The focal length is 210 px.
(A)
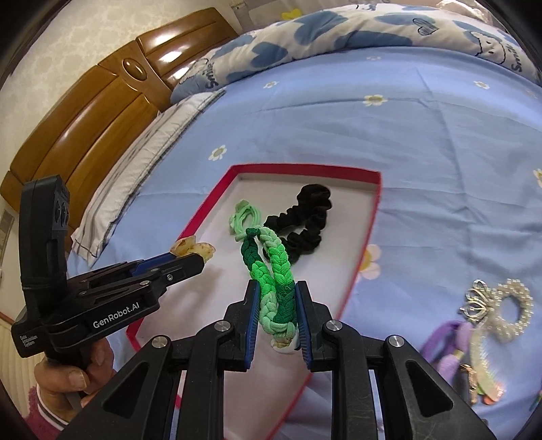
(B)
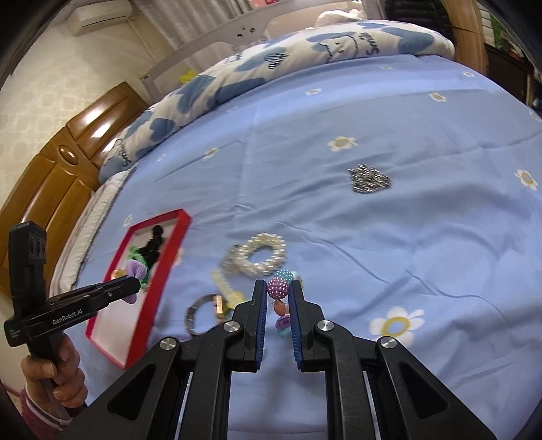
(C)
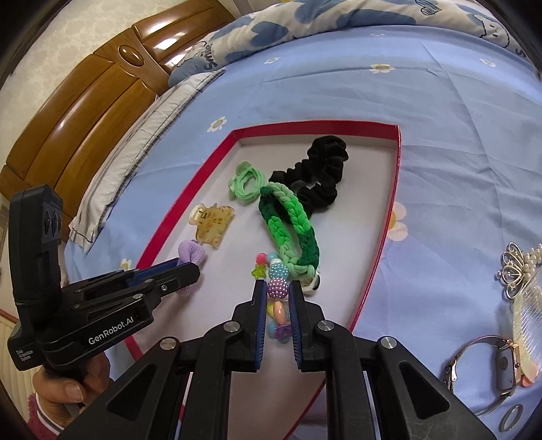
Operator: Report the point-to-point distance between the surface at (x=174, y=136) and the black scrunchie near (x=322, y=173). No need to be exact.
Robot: 442mm
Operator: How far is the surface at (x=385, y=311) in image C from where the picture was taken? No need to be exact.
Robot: 112mm.
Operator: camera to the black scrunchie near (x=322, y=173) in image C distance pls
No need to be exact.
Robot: That's 157mm.
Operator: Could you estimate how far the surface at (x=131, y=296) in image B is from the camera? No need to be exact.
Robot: Close to 186mm.
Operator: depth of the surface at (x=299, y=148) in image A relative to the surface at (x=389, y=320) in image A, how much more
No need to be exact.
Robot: The surface at (x=299, y=148) in image A sits 160mm further back.
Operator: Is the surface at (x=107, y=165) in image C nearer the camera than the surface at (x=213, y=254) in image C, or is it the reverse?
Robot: That would be the surface at (x=213, y=254) in image C.
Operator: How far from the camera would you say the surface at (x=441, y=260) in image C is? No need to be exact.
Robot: Close to 109mm.
